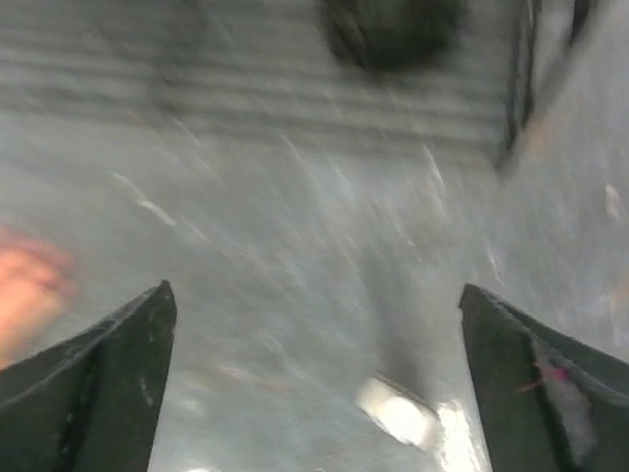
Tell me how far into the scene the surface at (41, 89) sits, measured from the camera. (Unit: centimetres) approximately 35.6 centimetres
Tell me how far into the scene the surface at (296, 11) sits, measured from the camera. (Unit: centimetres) approximately 34.9 centimetres
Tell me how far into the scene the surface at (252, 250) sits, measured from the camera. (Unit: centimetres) approximately 31.7 centimetres
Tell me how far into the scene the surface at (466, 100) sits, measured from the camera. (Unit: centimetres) approximately 32.4 centimetres
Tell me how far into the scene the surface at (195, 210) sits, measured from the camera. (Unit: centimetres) approximately 32.6 centimetres
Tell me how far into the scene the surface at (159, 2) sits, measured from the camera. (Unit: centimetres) approximately 36.1 centimetres
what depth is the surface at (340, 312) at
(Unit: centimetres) approximately 30.4 centimetres
